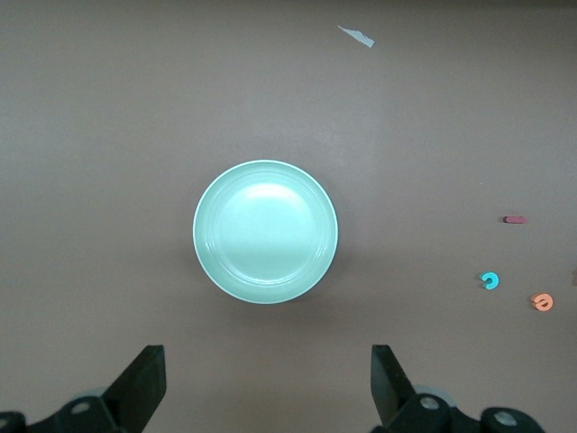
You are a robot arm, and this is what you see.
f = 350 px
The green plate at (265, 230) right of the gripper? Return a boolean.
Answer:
False
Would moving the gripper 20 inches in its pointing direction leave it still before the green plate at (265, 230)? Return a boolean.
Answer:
False
